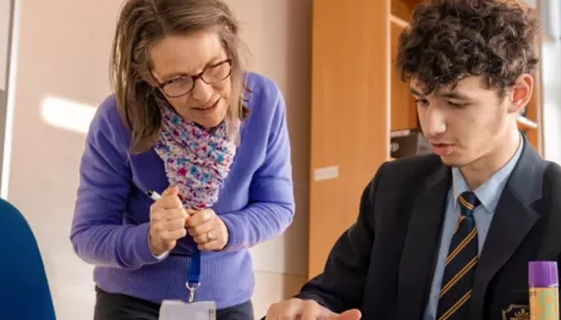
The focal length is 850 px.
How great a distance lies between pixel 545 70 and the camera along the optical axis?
383 cm

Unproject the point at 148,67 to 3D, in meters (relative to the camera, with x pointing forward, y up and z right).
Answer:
(1.57, 0.17, -0.24)

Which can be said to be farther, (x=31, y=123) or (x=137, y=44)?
(x=31, y=123)

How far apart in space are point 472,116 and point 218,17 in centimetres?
52

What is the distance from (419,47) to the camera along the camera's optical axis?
1.41 m

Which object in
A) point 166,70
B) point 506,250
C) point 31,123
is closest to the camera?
point 506,250

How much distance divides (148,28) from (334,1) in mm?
1710

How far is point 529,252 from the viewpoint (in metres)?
1.21

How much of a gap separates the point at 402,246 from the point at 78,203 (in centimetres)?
64

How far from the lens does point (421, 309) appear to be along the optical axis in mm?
1269

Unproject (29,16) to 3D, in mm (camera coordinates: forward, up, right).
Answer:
(2252, 380, -663)

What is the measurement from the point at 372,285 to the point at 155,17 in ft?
2.04

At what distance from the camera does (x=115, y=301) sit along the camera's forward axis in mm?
1589

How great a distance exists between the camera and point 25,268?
1.45 meters

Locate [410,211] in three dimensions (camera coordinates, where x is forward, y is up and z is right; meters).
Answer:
(1.39, -0.08, 0.21)

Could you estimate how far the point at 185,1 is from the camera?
156 centimetres

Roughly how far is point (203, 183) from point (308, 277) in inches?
64.4

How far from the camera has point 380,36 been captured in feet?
9.96

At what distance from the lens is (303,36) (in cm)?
333

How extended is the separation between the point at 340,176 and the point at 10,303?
5.85ft

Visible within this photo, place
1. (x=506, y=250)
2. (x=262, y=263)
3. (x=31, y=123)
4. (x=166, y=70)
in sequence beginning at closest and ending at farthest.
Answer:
(x=506, y=250), (x=166, y=70), (x=31, y=123), (x=262, y=263)

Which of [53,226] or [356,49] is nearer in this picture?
[53,226]

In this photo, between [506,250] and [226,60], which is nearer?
[506,250]
